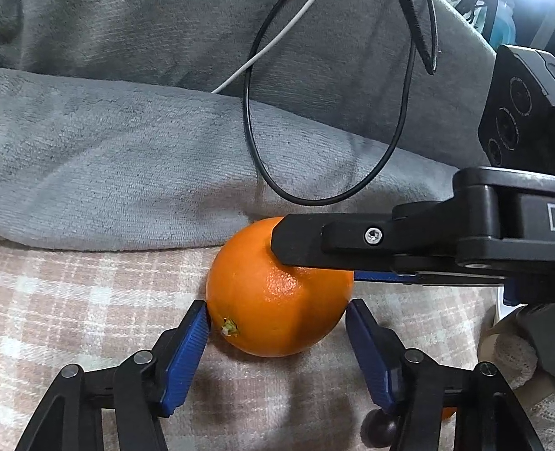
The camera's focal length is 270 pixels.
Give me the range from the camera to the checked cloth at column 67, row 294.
10.8cm
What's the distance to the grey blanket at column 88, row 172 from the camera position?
11.7cm
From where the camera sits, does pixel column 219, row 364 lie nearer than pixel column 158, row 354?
nope
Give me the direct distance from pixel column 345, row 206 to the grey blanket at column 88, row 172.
15.8cm
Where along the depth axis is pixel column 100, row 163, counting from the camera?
11.9cm
